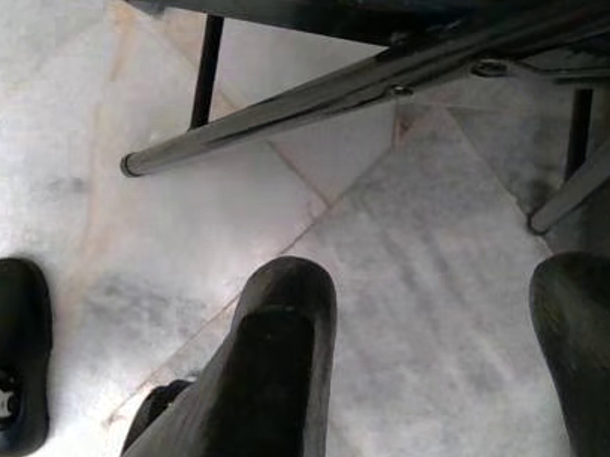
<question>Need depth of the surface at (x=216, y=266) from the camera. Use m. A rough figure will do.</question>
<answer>0.65 m, roughly.</answer>
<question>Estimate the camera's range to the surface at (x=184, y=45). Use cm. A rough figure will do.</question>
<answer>Close to 65 cm.</answer>
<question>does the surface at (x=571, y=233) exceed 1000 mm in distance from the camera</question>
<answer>no</answer>
